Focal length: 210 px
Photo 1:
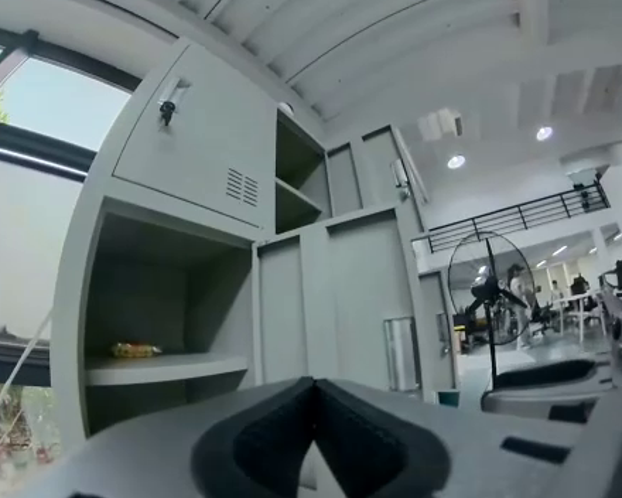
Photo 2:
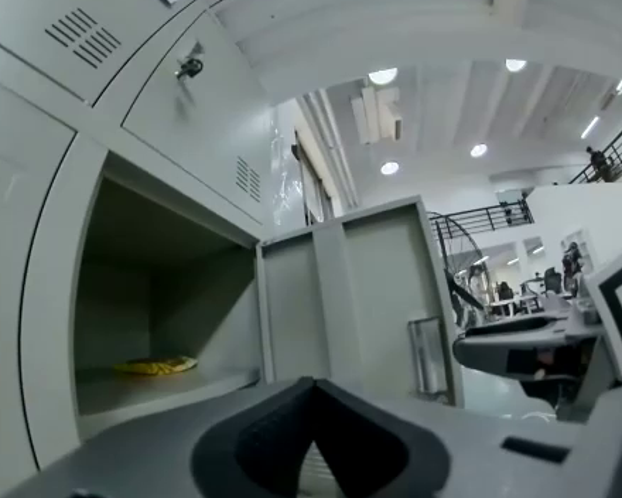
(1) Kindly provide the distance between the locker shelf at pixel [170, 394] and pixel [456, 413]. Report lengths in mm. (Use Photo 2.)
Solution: Somewhere around 265 mm.
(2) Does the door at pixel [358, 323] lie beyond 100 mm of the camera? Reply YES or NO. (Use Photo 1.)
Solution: YES
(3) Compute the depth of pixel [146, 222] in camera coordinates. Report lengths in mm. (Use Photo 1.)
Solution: The depth is 266 mm.
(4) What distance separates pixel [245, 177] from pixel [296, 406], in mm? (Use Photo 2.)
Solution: About 337 mm, straight-line.
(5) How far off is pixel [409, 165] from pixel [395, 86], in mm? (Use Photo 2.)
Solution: The distance is about 2207 mm.
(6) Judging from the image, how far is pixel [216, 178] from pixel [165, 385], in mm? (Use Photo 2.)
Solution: Roughly 283 mm.
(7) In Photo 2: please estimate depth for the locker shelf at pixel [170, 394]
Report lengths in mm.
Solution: The camera is 180 mm from the locker shelf at pixel [170, 394].
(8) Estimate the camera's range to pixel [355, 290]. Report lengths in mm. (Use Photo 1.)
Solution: Pixel [355, 290] sits about 276 mm away.
